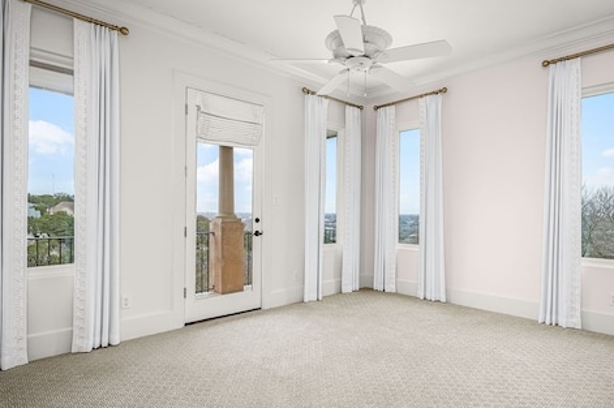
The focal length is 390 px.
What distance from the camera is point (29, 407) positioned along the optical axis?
2.37 m

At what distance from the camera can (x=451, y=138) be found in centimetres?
483

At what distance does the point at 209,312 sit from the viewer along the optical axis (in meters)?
4.19

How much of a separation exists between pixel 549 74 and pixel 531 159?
2.87 ft

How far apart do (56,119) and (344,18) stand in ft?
8.26

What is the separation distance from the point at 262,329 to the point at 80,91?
2.58 m

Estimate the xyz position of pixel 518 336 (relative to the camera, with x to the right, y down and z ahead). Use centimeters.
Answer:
(194, 122, 345)

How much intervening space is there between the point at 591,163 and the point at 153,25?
174 inches

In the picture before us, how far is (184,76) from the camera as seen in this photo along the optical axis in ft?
13.1

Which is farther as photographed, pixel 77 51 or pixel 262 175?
pixel 262 175

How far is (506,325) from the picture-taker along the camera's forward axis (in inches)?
150

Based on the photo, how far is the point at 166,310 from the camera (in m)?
3.84

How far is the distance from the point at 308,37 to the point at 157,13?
1.42 metres

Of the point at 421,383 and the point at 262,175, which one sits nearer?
the point at 421,383

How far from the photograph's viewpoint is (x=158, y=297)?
12.4 ft

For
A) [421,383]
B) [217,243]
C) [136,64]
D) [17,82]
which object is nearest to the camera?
[421,383]

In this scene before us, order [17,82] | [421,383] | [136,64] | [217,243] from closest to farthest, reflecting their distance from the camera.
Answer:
1. [421,383]
2. [17,82]
3. [136,64]
4. [217,243]

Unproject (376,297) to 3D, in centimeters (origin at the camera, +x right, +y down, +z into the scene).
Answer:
(92, 124, 511)

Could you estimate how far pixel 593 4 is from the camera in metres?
3.25

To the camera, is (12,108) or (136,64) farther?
(136,64)

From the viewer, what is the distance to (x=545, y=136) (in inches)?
156

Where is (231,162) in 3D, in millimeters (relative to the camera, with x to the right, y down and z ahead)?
(-821, -457, 4428)

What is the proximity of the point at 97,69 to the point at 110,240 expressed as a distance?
1.41 m
